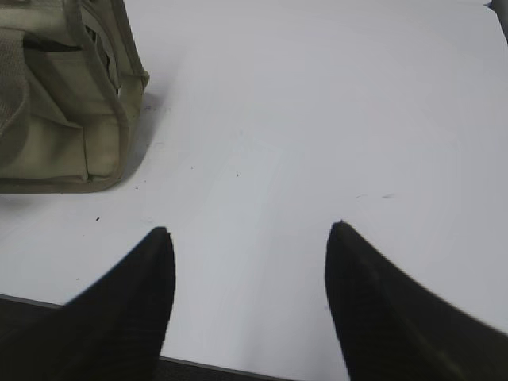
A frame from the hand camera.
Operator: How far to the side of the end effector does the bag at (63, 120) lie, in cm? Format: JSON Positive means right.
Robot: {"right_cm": -15.7}
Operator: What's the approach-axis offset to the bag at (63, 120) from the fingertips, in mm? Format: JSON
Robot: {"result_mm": 230}
